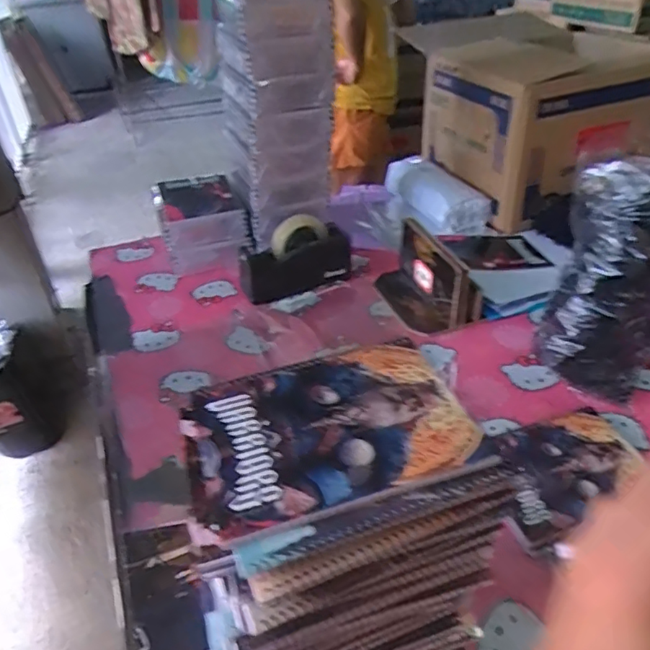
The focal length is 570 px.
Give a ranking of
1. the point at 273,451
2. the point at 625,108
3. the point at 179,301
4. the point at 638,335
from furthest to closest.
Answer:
the point at 625,108
the point at 179,301
the point at 638,335
the point at 273,451

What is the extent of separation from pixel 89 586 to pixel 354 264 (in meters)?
1.203

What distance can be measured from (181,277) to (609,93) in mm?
956

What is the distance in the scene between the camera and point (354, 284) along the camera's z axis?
1109 millimetres

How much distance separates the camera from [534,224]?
123.4 cm

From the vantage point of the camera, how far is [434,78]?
4.402ft

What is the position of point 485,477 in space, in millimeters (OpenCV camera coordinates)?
(110, 105, 390)

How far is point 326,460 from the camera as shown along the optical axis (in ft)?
1.312

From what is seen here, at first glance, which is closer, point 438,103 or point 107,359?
point 107,359

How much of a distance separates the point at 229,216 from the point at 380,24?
57.41 inches

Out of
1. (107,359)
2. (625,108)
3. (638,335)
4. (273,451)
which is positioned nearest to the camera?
(273,451)

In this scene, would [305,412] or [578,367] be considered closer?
[305,412]

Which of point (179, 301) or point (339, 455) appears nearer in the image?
point (339, 455)

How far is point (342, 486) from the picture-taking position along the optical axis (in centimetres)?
38.0

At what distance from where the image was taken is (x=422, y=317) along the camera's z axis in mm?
1037

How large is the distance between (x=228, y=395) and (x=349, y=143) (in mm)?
2056

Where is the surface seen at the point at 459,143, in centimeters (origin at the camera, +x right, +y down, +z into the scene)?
(31.6, -42.6, 133.3)

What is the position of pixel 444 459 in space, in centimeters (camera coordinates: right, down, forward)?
(8.3, 9.3, 39.4)

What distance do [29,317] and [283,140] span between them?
1561mm

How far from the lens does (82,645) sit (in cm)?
147.2

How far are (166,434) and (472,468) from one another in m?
0.533

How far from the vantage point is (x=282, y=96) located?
1002 mm

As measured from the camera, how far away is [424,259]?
1006mm
